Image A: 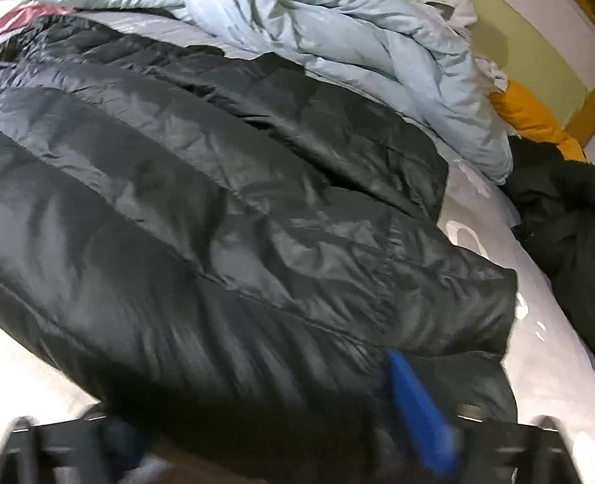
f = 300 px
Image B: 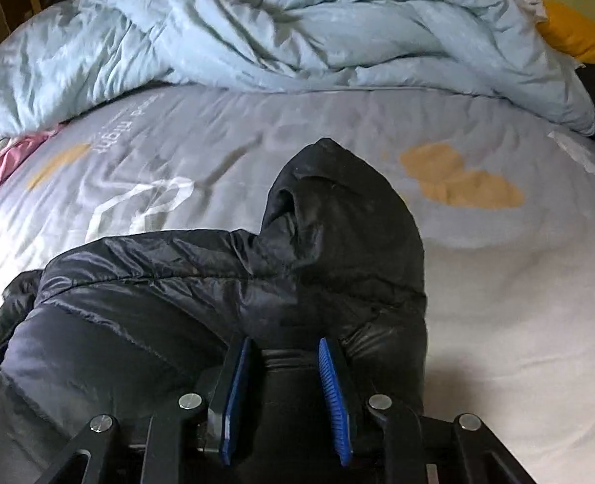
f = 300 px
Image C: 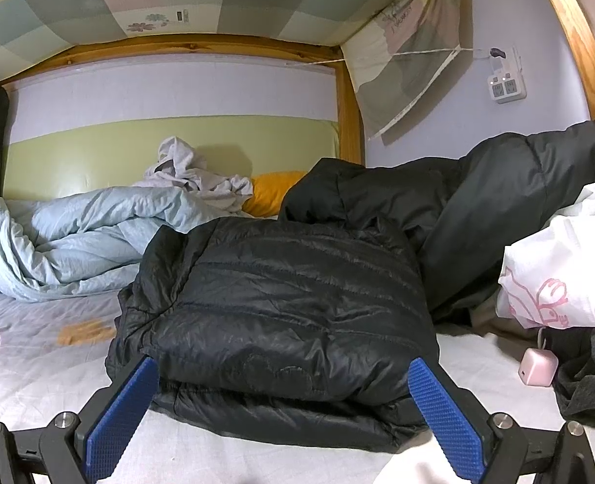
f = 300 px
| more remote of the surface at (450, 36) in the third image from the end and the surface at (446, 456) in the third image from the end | the surface at (450, 36) in the third image from the end |
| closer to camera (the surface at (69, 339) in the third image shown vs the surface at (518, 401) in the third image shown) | the surface at (518, 401) in the third image shown |
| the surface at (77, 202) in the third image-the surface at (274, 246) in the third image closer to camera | the surface at (274, 246) in the third image |
